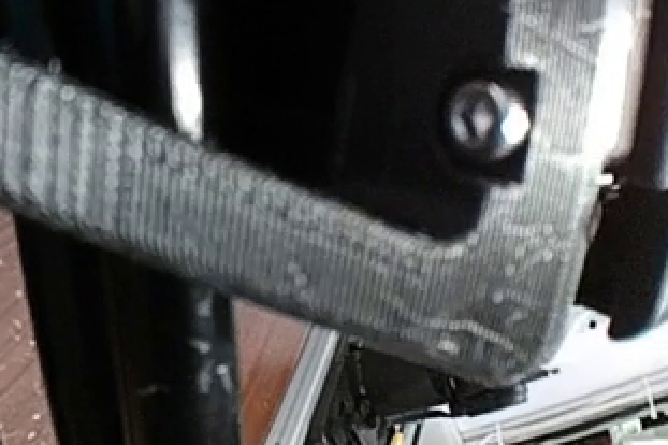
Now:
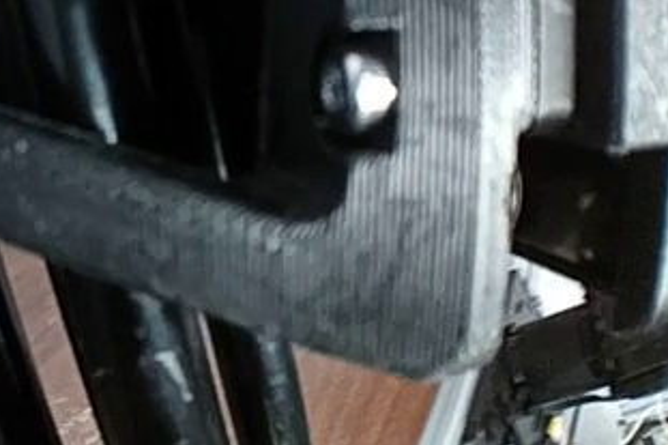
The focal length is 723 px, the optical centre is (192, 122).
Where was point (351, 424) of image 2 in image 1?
hidden
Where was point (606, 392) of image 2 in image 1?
[447, 409]
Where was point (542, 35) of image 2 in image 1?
moved
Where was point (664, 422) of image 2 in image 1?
out of view
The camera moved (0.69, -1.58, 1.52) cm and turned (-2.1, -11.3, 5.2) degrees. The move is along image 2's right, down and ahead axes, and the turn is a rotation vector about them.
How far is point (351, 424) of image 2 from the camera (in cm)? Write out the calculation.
In image 1: hidden, so can't triangulate
Depth by eye ≈ 31.9 cm
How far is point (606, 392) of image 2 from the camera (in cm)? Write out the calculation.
In image 1: (447, 409)
Lens distortion: too large to triangulate
Depth by eye ≈ 40.1 cm
